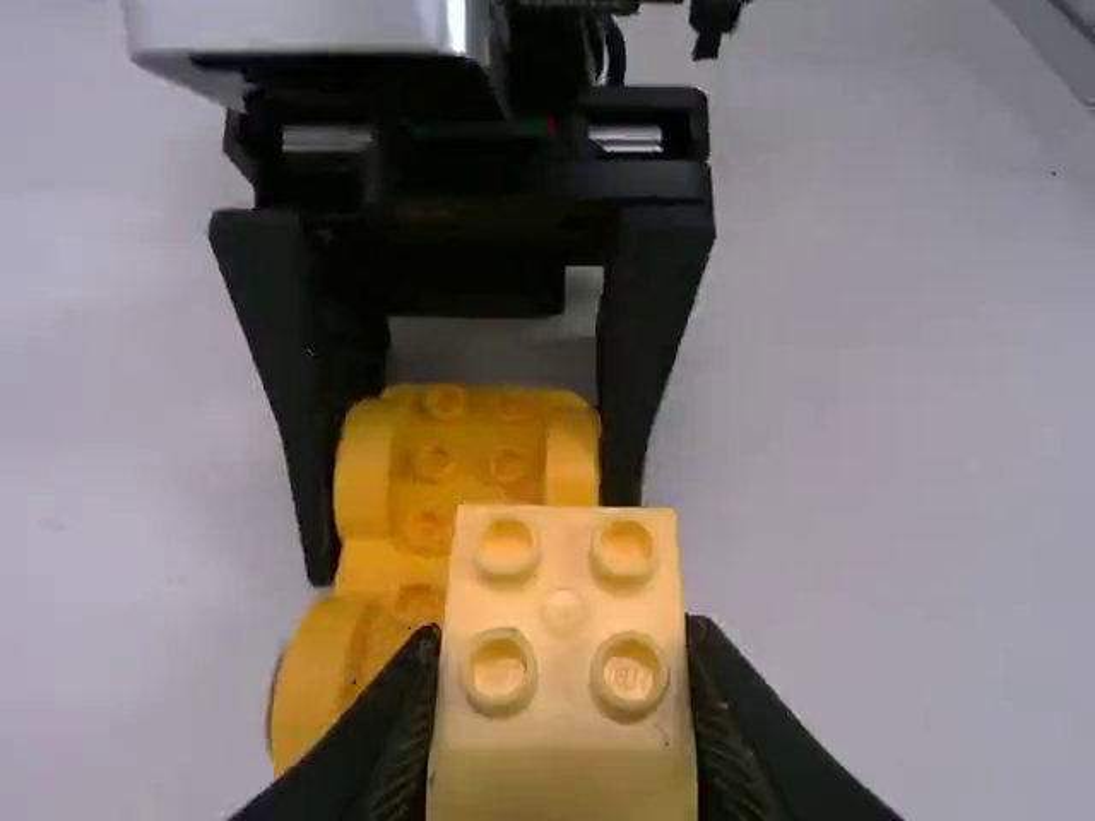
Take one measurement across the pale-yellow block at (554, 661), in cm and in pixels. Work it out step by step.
Actual size ≈ 3.1 cm
Edge pixels: (440, 661), (686, 661)
Size in the image = 686 − 440 = 246 px
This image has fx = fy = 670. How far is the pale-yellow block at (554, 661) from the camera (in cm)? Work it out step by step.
Distance = focal length × actual size ÷ size in the image = 670 × 3.1 ÷ 246 = 8.4 cm
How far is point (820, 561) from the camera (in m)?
0.164
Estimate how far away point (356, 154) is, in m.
0.133
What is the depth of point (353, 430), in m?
0.138
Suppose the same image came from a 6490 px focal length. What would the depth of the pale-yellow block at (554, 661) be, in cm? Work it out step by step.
Distance = focal length × actual size ÷ size in the image = 6490 × 3.1 ÷ 246 = 81.8 cm
